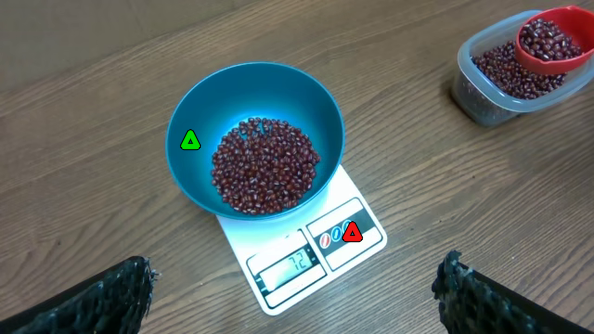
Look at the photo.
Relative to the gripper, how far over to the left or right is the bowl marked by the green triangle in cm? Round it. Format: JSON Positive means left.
{"left_cm": 11}
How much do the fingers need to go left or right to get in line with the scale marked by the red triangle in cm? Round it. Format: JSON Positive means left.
{"left_cm": -6}
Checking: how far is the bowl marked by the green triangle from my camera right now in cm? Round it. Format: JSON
{"estimate_cm": 31}
